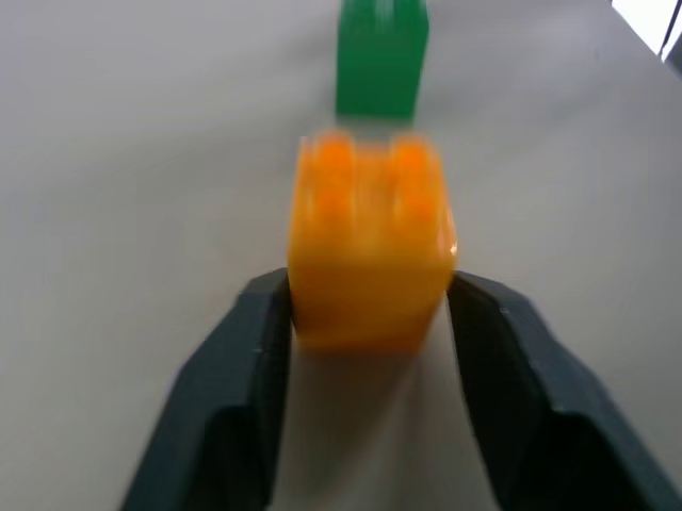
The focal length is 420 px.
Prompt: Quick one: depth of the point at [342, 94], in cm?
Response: ~16.7 centimeters

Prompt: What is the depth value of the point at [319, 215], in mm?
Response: ~82 millimeters

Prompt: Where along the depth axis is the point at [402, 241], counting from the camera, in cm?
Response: ~8.1 centimeters

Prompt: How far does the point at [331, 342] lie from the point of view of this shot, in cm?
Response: ~9.8 centimeters

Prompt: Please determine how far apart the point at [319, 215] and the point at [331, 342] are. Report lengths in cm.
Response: ~3.3 centimeters

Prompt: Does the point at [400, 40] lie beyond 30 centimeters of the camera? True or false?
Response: False

